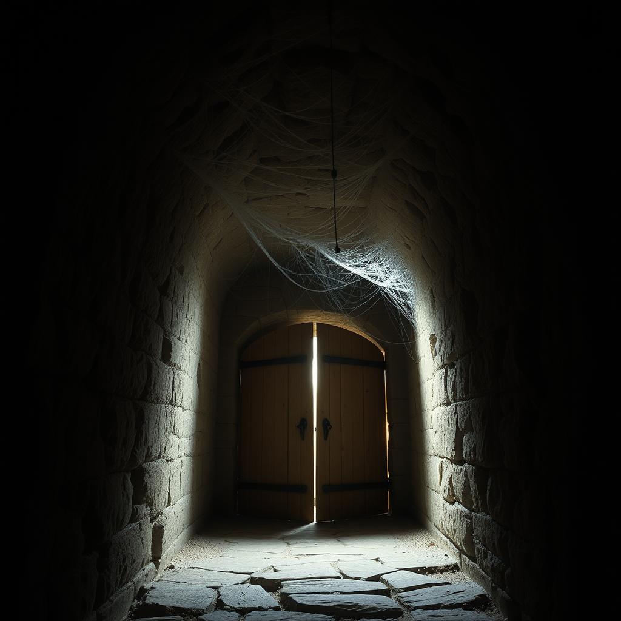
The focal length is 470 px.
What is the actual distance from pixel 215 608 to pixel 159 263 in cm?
167

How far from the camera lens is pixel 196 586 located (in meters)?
2.36

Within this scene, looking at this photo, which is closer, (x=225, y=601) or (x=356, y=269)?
(x=225, y=601)

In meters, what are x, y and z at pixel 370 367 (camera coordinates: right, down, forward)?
(0.62, 0.59, 4.90)

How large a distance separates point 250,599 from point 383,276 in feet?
8.11

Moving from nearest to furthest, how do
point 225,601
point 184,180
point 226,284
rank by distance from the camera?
point 225,601
point 184,180
point 226,284

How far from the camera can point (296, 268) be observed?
4.78 metres

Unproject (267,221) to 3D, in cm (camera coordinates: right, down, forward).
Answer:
(-31, -65, 347)

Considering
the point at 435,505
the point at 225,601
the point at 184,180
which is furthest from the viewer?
the point at 435,505

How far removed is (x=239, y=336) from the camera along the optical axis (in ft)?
15.5

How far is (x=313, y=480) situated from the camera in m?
4.55

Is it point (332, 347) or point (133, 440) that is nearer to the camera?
point (133, 440)

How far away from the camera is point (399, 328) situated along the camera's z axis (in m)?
4.71

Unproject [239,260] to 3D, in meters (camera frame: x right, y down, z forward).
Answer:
(-0.66, -0.47, 4.41)

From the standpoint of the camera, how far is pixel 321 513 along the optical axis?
4504mm

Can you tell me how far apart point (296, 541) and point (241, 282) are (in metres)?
2.45

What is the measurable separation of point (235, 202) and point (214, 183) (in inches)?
12.3

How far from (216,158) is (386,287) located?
1.94 meters

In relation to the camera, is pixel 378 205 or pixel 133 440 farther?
pixel 378 205

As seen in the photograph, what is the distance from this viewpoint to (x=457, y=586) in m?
2.33

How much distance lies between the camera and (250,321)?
4.71m

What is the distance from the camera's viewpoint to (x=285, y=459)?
182 inches

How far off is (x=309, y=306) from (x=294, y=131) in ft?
7.29
